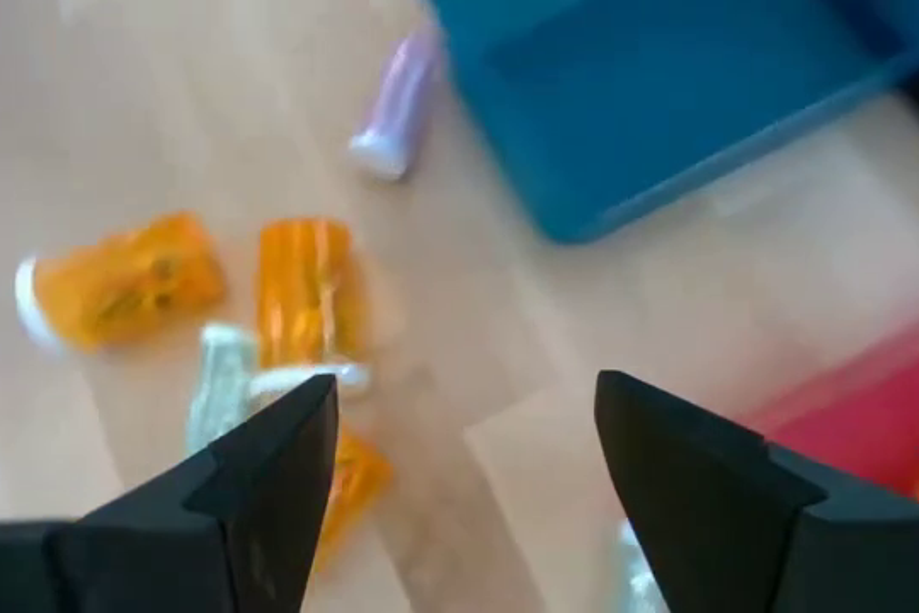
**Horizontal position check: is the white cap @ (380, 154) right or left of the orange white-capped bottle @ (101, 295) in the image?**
right

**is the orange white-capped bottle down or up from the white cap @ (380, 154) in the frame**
down

